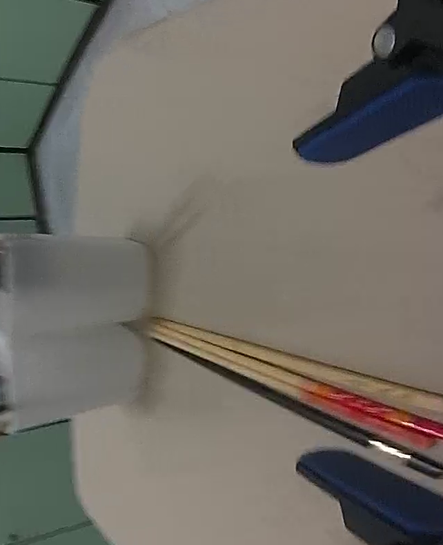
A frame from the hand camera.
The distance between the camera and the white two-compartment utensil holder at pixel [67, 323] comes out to 29.4 centimetres.
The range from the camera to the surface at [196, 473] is 30.6 centimetres.
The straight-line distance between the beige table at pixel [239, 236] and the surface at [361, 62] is 12.8 centimetres.
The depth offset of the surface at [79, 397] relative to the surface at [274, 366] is 6.8 centimetres.
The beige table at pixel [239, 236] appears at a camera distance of 26.3 centimetres.
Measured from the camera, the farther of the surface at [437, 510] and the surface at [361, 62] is the surface at [361, 62].
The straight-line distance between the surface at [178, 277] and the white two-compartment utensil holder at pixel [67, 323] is 8.9 centimetres.
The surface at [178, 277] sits 31.2 centimetres from the camera.
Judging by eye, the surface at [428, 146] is 17.0 centimetres from the camera.
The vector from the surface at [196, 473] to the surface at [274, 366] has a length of 13.0 centimetres.
